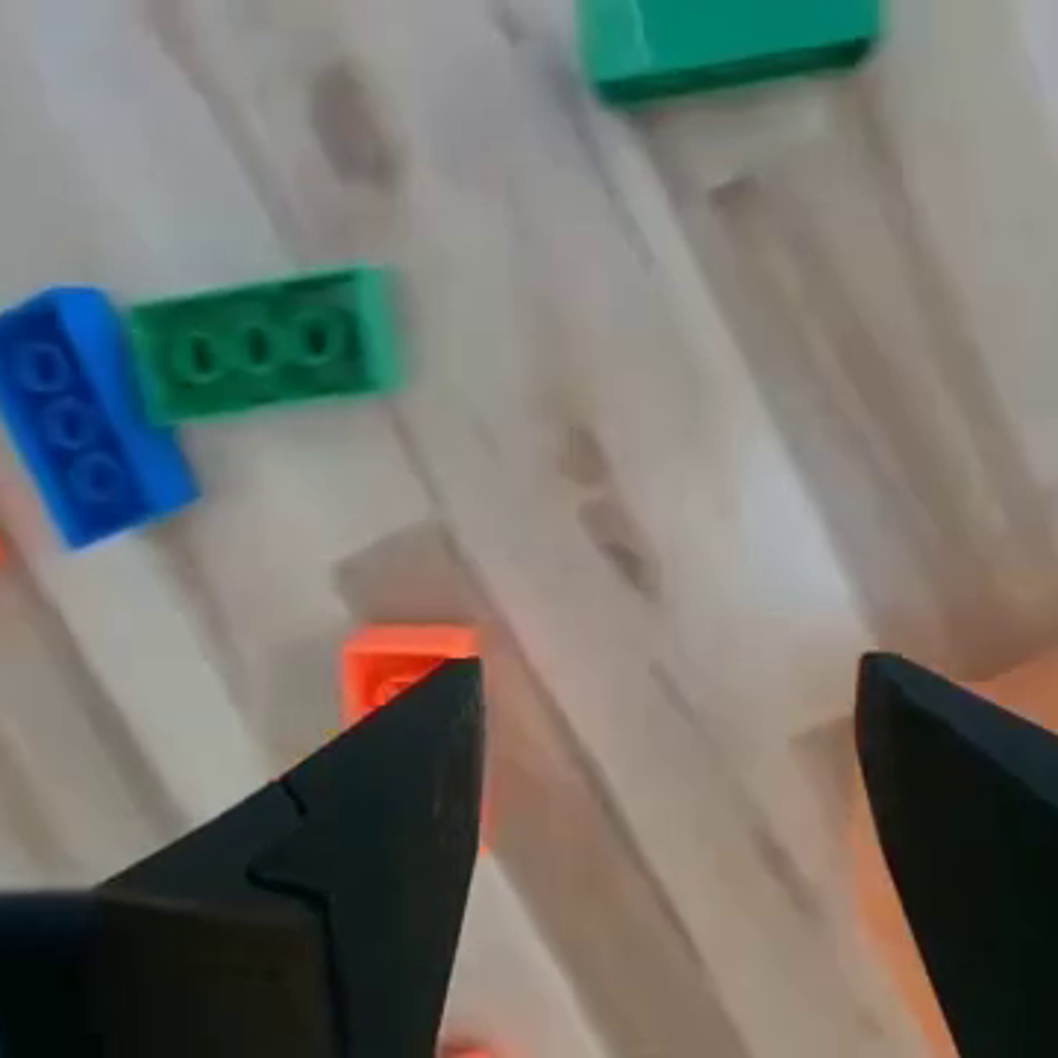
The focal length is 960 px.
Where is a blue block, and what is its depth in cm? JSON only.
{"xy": [48, 351], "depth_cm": 25.2}
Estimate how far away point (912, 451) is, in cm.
24.9
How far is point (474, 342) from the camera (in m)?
0.257
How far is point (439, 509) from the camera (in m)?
0.270
